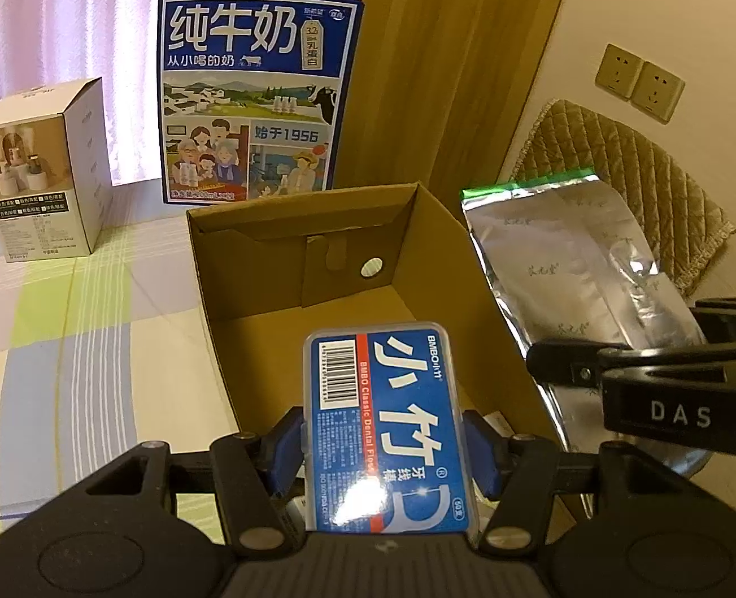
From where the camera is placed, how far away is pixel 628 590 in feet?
0.130

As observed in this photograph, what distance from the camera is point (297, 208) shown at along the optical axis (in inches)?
13.32

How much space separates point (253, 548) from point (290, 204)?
302 millimetres

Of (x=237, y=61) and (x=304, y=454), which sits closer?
(x=304, y=454)

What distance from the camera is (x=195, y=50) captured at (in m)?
0.382

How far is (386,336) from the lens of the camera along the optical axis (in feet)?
0.503

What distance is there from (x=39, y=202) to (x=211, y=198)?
229 mm

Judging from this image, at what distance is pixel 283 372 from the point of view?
0.366m

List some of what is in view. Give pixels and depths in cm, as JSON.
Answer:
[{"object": "counter", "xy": [55, 318], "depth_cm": 35.1}, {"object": "open cardboard box", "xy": [304, 273], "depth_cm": 39.1}]

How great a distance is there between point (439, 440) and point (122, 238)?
0.473m

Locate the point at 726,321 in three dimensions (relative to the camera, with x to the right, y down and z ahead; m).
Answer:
(0.161, 0.008, 0.140)

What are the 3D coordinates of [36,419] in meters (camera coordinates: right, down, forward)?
(-0.290, 0.099, 0.273)

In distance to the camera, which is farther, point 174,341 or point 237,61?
point 237,61

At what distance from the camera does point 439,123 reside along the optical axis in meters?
0.738

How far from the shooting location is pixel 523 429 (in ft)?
1.031

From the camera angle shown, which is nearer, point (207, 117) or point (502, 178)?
point (207, 117)

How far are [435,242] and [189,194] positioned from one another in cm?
33.2

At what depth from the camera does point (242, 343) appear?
1.239 ft
